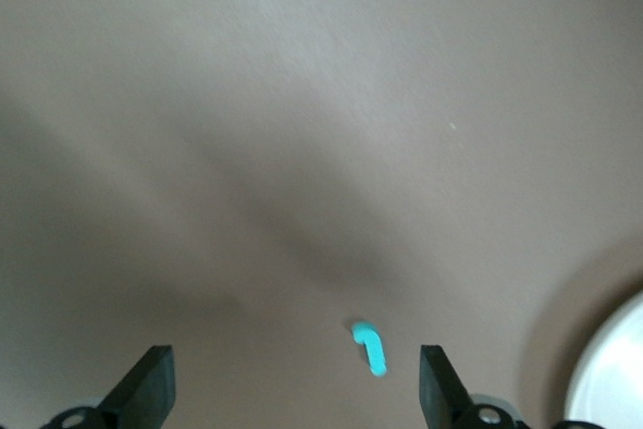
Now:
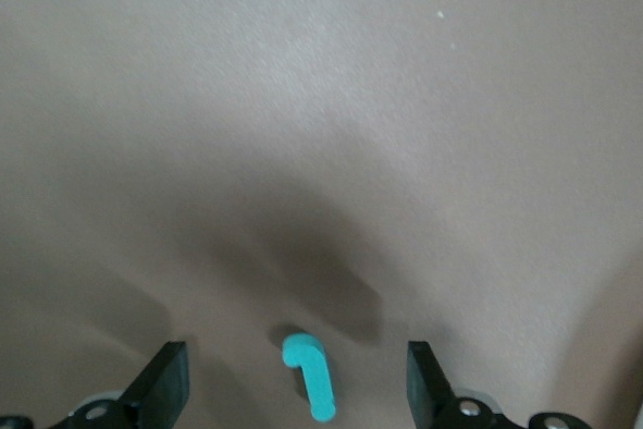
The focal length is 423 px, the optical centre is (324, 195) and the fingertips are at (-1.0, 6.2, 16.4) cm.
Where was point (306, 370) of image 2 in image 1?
[368, 345]
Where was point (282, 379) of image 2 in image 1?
[353, 350]
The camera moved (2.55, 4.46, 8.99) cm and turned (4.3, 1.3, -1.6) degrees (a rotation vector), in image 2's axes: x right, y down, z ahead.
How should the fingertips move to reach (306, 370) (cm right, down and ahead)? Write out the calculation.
In image 1: (368, 345)
Lens distortion: small
Corrected for the turn = (368, 345) rotated by (-4.3, -1.3, 1.6) degrees = (355, 383)
Disparity in x = 355 - 306 = 49 px
Pixels from centre = 355 - 324 = 31 px
Depth = (focal length * move right - pixels from centre * move ahead) / disparity = (423 * 2.55 - 31 * 8.99) / 49 = (1078.65 - 278.69) / 49 = 799.96 / 49 = 16.3 cm
Right of the camera = (x - centre x) * depth / focal length = (306 - 324) * 16.3 / 423 = -0.7 cm
Down from the camera = (y - centre y) * depth / focal length = (370 - 195) * 16.3 / 423 = 6.7 cm
From the fingertips = (right, down, depth) - fingertips = (-0.7, 6.7, 16.3) - (-1.0, 6.2, 16.4) = (0.3, 0.5, -0.1) cm
Would closing now pinch that exact spot? yes
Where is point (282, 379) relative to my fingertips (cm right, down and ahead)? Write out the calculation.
In image 1: (353, 350)
Lens distortion: small
Corrected for the turn = (353, 350) rotated by (-4.3, -1.3, 1.6) degrees = (339, 388)
Disparity in x = 339 - 282 = 57 px
Pixels from centre = 339 - 324 = 15 px
Depth = (focal length * move right - pixels from centre * move ahead) / disparity = (423 * 2.55 - 15 * 8.99) / 57 = (1078.65 - 134.85) / 57 = 943.8 / 57 = 16.6 cm
Right of the camera = (x - centre x) * depth / focal length = (282 - 324) * 16.6 / 423 = -1.6 cm
Down from the camera = (y - centre y) * depth / focal length = (379 - 195) * 16.6 / 423 = 7.2 cm
From the fingertips = (right, down, depth) - fingertips = (-1.6, 7.2, 16.6) - (-1.0, 6.2, 16.4) = (-0.6, 1.0, 0.2) cm
Would closing now pinch that exact spot? maybe
